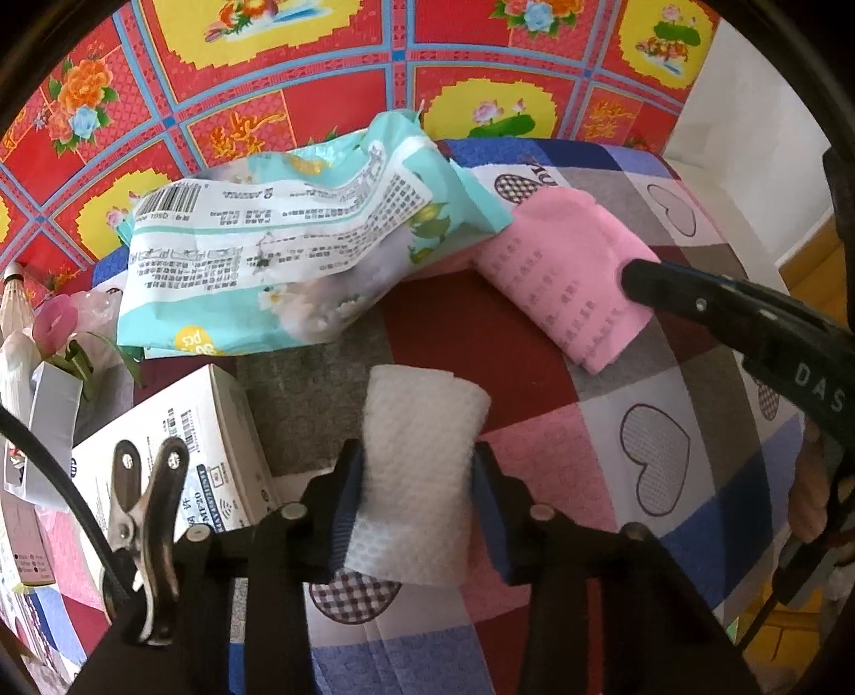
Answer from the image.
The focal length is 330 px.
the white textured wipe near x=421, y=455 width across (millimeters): 36
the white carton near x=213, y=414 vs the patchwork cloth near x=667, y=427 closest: white carton
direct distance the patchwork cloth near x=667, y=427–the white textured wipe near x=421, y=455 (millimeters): 122
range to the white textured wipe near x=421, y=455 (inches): 4
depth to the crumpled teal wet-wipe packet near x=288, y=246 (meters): 0.12
